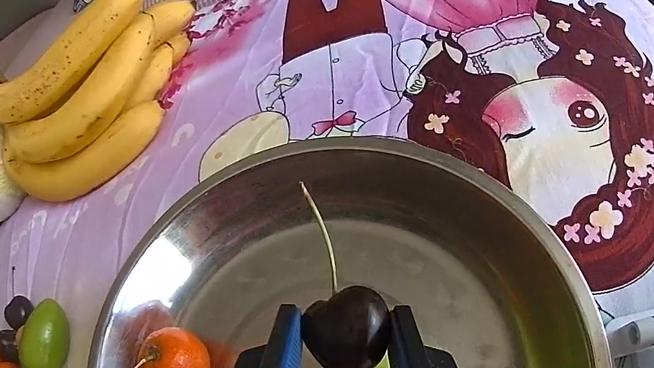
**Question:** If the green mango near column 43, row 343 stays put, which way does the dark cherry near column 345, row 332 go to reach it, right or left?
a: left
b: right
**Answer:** a

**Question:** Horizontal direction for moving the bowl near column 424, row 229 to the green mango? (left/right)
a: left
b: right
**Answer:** a

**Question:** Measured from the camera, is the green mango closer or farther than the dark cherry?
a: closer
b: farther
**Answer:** b

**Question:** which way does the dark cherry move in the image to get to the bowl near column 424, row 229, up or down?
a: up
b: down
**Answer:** a

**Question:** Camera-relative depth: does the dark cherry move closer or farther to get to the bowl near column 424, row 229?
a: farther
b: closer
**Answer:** a

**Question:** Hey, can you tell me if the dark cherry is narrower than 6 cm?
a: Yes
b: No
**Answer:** a

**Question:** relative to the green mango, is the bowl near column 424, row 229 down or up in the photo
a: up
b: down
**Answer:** a

